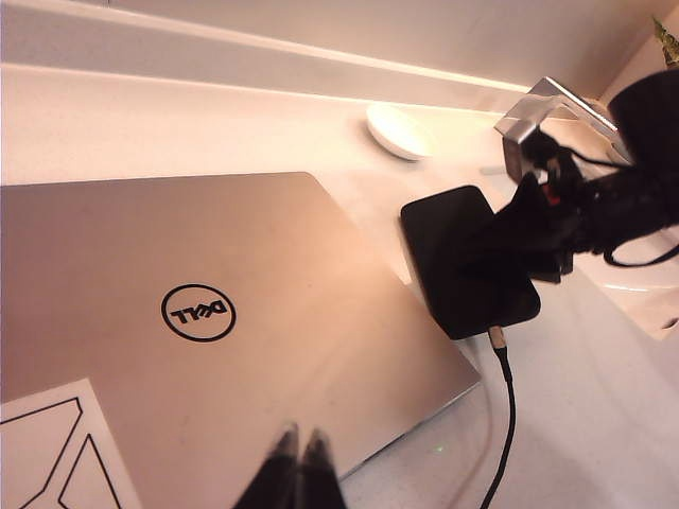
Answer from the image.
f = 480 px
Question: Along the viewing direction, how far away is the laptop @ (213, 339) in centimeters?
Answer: About 26.0 centimeters.

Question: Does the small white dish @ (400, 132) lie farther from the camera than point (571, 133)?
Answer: No.

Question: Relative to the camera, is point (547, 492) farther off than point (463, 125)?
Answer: No.

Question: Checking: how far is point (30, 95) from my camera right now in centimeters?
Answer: About 36.3 centimeters.

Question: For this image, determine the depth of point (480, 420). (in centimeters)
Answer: About 33.4 centimeters.

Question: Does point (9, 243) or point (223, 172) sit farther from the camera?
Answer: Point (223, 172).

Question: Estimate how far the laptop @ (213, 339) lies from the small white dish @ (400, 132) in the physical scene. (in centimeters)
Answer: About 43.6 centimeters.

